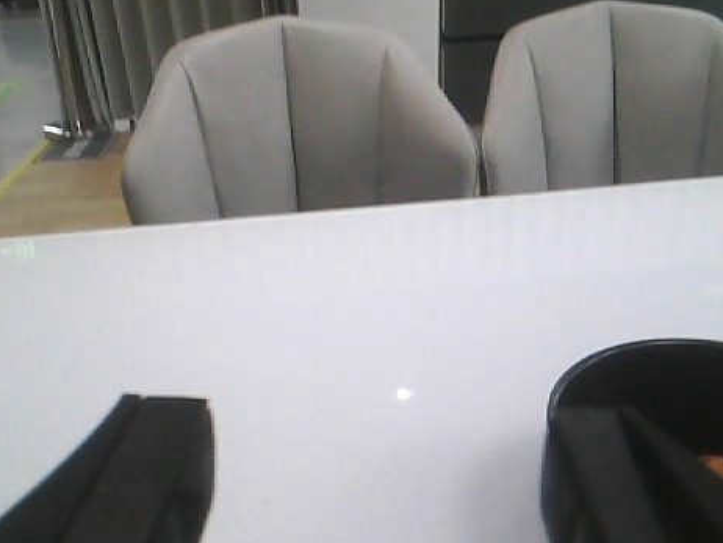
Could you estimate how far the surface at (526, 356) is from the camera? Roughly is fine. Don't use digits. Five hundred ninety-six millimetres.
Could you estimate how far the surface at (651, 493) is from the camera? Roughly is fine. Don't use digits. Eighty-three millimetres.
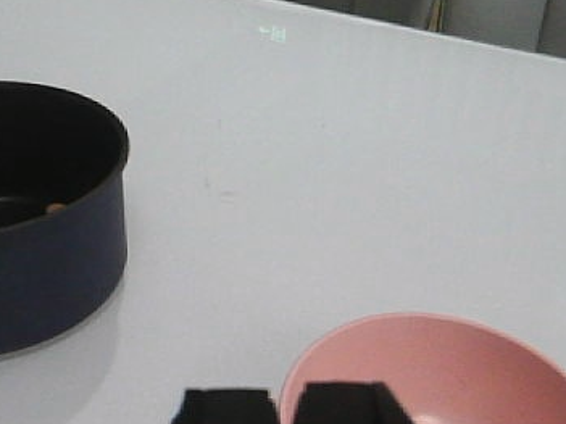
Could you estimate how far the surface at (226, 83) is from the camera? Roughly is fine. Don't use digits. Seven hundred twenty-eight millimetres.
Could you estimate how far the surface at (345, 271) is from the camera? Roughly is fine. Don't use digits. Five hundred one millimetres.
